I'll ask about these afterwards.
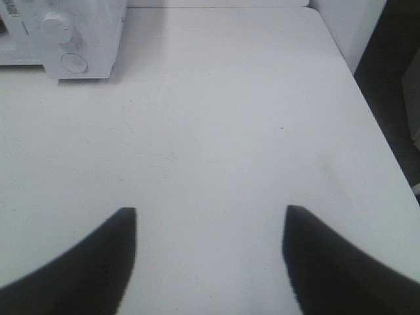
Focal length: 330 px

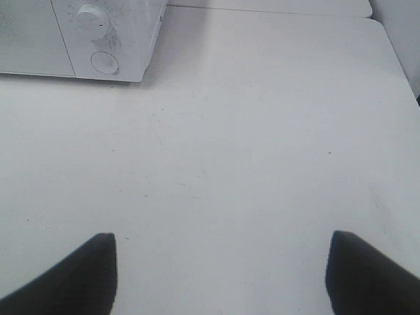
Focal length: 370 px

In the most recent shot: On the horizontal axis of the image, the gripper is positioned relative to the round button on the right.
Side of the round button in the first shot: left.
